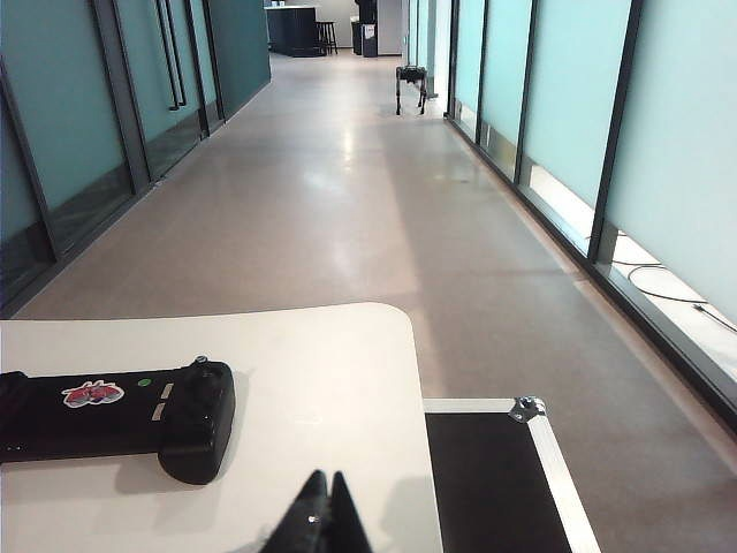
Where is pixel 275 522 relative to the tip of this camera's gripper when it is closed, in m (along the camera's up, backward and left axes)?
(-0.129, -0.258, 0.058)

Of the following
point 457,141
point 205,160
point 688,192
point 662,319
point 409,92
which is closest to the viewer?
point 688,192

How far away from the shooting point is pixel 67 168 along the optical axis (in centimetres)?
255.1

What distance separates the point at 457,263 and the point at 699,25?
1.249 meters

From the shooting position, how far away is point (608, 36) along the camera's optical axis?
2.106 m

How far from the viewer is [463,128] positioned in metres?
4.875

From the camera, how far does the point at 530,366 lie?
5.595ft

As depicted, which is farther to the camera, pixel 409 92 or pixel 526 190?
pixel 409 92

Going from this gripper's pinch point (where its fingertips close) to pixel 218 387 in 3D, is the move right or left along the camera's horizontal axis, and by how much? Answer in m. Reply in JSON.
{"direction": "left", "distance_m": 0.115}

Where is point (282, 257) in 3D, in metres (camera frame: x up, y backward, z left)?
(0.084, -2.514, 0.444)

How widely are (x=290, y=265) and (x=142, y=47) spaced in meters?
2.124

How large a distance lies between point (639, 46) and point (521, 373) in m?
1.252

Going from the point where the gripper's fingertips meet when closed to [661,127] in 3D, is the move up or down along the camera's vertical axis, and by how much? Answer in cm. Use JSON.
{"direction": "up", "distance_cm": 53.3}

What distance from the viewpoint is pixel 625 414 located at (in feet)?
4.925

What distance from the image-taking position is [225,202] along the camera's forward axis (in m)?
3.245

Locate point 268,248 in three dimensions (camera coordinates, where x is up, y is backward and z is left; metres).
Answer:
(0.132, -2.601, 0.528)

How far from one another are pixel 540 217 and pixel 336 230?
1116 mm

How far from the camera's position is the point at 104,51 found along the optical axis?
9.646ft

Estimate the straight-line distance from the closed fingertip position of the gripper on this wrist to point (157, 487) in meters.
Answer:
0.342

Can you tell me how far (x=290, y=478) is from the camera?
38.6 centimetres

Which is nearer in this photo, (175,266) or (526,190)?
(175,266)

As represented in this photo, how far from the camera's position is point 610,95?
6.923 ft

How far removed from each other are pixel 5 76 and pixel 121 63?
3.978ft

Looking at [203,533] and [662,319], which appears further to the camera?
[662,319]

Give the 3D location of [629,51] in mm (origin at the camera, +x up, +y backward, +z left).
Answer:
(821, -1933, -933)

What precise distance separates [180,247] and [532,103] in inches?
82.86

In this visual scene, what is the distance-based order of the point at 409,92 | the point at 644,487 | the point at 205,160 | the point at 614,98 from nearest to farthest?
the point at 644,487
the point at 614,98
the point at 205,160
the point at 409,92
